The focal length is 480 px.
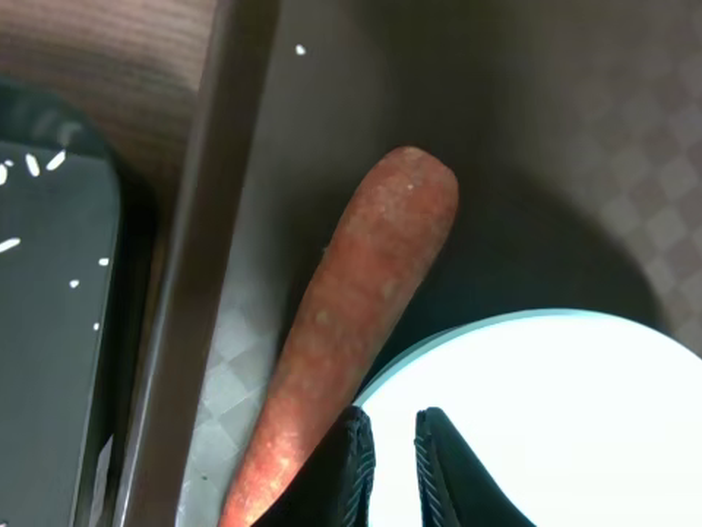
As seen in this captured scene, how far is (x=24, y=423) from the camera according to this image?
14.5 centimetres

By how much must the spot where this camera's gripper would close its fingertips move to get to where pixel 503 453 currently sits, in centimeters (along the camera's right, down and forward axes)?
(4.1, 2.5, 4.9)

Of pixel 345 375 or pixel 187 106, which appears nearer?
pixel 345 375

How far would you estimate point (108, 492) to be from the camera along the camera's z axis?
147 mm

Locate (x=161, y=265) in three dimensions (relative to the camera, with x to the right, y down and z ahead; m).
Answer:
(-0.056, 0.001, 0.146)

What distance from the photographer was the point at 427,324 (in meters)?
0.15

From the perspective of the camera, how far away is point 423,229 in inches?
4.71

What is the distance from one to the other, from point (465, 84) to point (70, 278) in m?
0.13

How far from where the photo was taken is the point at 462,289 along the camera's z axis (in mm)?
149

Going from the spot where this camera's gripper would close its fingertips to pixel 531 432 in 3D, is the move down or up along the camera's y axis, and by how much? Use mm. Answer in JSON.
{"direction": "down", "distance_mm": 18}

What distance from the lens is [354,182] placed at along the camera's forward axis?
0.15 meters

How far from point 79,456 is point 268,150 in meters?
0.11

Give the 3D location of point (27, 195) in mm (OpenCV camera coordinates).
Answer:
(-92, -19, 142)

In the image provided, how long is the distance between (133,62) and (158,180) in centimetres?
3.5

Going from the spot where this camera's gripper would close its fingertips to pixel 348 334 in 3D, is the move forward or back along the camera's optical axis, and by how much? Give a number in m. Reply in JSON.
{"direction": "forward", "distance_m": 0.027}

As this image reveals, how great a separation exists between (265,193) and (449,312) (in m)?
0.07

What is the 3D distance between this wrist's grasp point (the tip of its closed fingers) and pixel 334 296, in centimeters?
3.9

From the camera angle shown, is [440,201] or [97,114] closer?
[440,201]

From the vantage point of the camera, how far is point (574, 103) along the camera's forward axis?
14.8 centimetres

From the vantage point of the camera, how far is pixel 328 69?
0.14m

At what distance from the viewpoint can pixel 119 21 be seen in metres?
0.14

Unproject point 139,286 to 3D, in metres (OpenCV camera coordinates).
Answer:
(-0.062, 0.007, 0.144)

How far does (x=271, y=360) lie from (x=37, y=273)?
0.07 metres

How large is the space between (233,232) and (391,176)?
5.3cm

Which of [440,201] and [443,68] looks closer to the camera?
[440,201]
